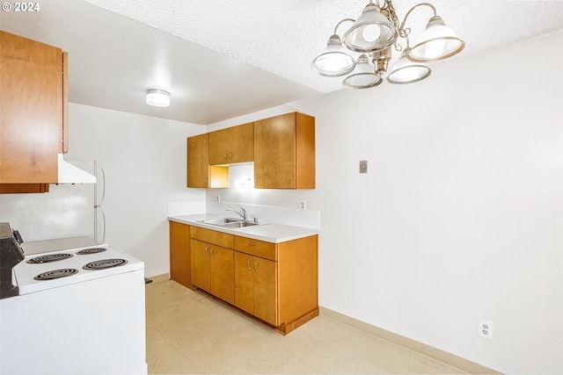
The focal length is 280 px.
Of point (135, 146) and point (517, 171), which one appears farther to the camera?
point (135, 146)

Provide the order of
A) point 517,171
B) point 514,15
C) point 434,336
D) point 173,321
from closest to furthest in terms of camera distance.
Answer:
point 514,15, point 517,171, point 434,336, point 173,321

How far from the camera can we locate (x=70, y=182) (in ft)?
4.84

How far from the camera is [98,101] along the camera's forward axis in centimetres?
316

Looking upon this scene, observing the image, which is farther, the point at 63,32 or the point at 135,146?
the point at 135,146

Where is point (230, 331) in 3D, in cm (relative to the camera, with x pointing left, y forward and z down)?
(49, 264, 137)

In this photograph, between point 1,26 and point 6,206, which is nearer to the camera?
point 1,26

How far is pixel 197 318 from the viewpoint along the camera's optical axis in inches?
114

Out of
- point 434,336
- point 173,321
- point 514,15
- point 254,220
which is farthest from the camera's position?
point 254,220

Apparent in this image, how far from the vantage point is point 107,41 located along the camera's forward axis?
6.00ft

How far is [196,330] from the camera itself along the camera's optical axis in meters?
2.65

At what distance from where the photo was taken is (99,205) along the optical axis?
3.44 m

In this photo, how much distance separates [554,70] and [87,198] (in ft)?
14.5

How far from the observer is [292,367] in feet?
6.98

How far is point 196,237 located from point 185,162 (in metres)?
1.37

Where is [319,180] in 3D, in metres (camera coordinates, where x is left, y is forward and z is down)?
(-0.41, 2.98, -0.08)

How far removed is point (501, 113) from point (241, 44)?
6.02ft

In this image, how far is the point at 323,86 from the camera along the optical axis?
2688mm

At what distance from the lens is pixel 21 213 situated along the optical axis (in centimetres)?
291

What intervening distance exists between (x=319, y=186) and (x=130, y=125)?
2.65 meters

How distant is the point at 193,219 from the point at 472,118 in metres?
3.33

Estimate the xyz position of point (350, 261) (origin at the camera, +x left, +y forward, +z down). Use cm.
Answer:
(-68, 273, 72)

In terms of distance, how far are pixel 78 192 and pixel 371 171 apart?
130 inches
